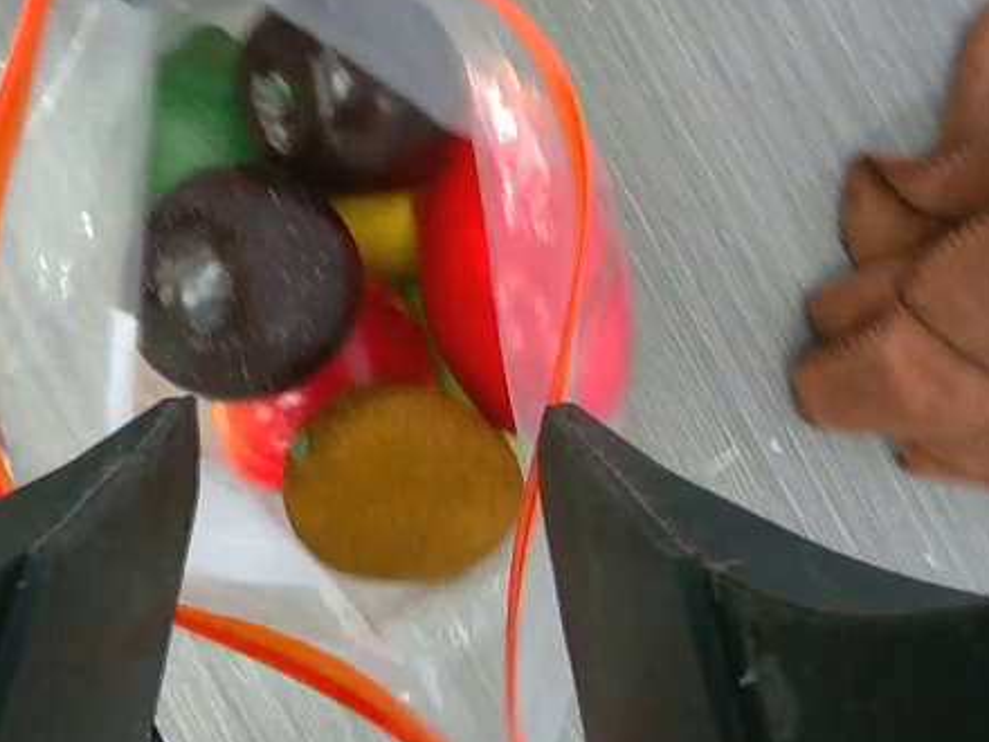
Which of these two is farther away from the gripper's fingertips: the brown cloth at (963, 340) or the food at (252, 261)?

the brown cloth

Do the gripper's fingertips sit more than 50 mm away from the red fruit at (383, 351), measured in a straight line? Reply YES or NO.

YES

